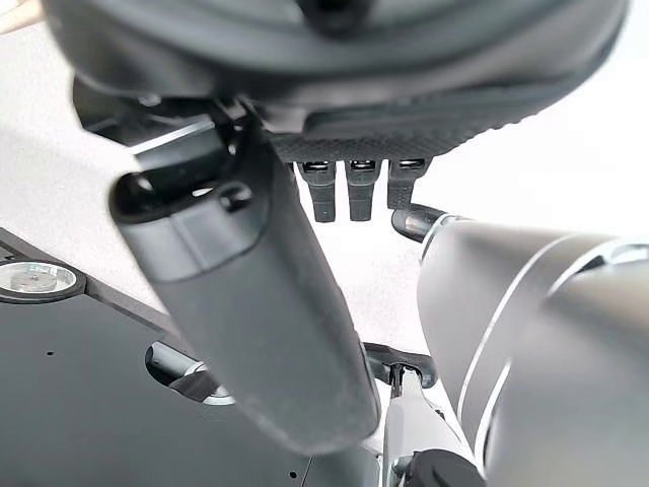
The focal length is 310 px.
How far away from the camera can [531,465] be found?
0.276 feet

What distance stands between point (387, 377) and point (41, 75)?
38.20 inches

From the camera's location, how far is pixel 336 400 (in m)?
0.091

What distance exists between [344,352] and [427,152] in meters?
0.061

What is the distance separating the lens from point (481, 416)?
0.104m

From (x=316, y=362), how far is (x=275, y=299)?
2.5 cm

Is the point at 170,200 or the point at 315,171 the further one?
the point at 315,171

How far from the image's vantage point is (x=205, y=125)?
6.0cm

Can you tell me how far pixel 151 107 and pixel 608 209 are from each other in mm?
646

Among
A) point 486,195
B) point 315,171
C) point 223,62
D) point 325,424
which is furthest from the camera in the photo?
point 486,195

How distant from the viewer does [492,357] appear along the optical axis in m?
0.108

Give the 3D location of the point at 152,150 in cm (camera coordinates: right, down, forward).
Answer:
(-3.3, -1.9, 6.0)

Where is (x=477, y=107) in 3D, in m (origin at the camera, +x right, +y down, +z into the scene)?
(0.030, -0.028, 0.060)

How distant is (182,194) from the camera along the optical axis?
0.203 feet

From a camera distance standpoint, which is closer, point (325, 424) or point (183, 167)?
point (183, 167)

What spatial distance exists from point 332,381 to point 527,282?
0.276 feet

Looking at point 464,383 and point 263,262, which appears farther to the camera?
point 464,383

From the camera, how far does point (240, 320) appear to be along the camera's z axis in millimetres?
67

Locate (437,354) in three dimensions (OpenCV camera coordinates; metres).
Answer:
(0.051, 0.047, 0.138)

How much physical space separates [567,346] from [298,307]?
82 millimetres

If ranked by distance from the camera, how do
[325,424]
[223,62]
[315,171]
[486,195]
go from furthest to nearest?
[486,195]
[315,171]
[325,424]
[223,62]

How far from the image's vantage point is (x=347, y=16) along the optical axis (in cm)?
4.5

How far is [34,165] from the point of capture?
692 millimetres
